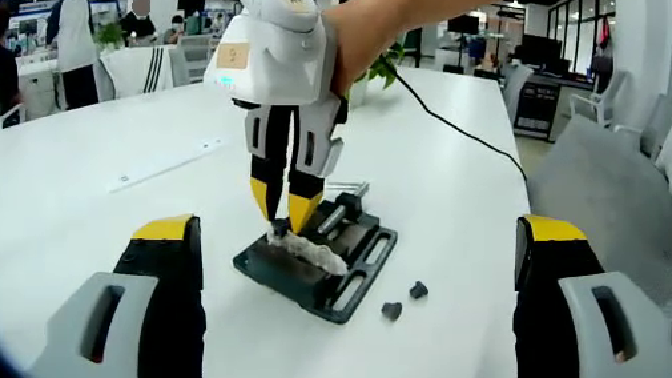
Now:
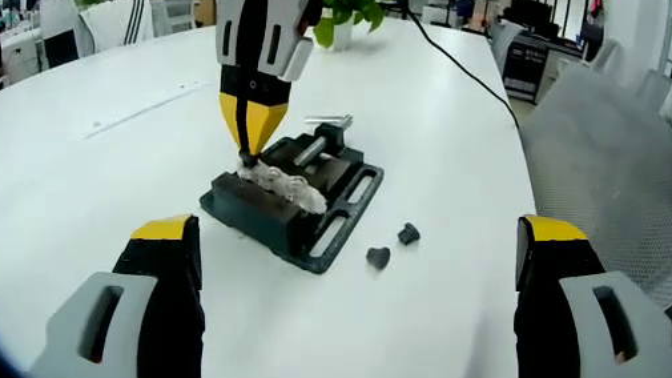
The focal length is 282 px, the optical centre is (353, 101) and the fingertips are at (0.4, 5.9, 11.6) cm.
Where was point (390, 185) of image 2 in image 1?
[403, 246]
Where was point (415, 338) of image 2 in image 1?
[422, 376]
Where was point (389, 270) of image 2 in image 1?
[400, 322]
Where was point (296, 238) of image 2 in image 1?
[320, 296]
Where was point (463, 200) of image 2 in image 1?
[469, 258]
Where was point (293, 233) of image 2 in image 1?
[318, 292]
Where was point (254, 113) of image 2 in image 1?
[294, 203]
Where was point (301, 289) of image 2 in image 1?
[324, 337]
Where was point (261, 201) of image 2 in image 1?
[291, 266]
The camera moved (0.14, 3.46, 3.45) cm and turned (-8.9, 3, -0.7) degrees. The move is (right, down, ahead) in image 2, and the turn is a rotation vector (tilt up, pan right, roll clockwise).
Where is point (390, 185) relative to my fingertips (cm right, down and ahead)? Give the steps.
Match in image 1: (403, 246)
Lens distortion: too large to triangulate
Depth: about 29.5 cm
Right of the camera: about 4.0 cm
Down from the camera: about 9.2 cm
From the fingertips = (right, down, depth) - fingertips = (4.0, 9.2, 29.5) - (0.4, 5.9, 11.6) = (3.6, 3.3, 17.9) cm
Would the fingertips close on that exact spot? no
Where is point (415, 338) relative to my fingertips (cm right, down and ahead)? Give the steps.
Match in image 1: (422, 376)
Lens distortion: too large to triangulate
Depth: about 13.6 cm
Right of the camera: about 4.2 cm
Down from the camera: about 16.0 cm
From the fingertips = (right, down, depth) - fingertips = (4.2, 16.0, 13.6) - (0.4, 5.9, 11.6) = (3.8, 10.1, 2.0) cm
Would the fingertips close on that exact spot? no
